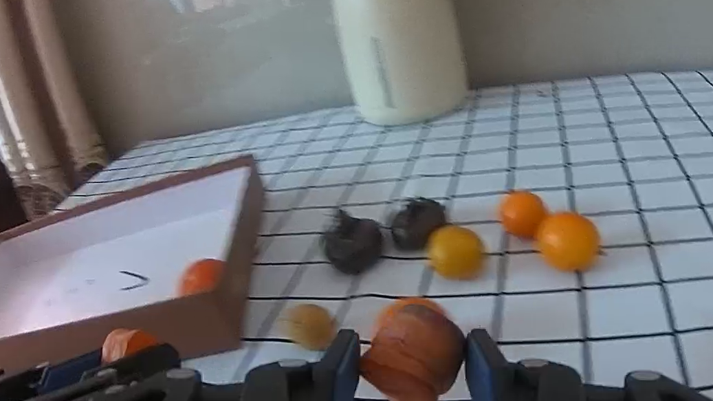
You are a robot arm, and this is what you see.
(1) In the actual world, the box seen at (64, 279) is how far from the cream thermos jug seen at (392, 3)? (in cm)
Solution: approx 42.2 cm
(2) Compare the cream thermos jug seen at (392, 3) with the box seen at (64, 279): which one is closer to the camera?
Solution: Closer: the box
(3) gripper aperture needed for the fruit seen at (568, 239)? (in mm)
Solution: Best guess: 36 mm.
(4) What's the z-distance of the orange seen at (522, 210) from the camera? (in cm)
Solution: 31.8 cm or so.
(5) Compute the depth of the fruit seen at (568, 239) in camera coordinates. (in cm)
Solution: The depth is 27.6 cm.
